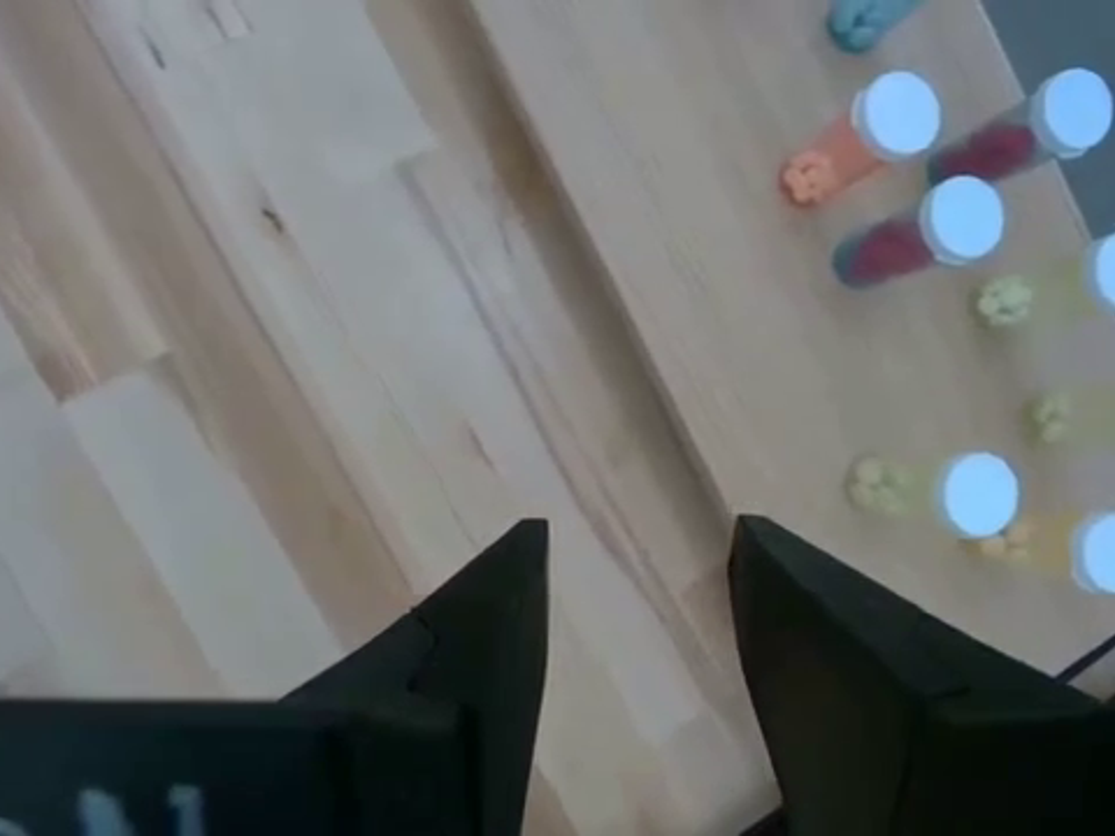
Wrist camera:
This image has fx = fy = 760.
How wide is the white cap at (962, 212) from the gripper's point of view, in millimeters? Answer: around 28 mm
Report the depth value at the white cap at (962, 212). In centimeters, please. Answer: around 23.5 cm
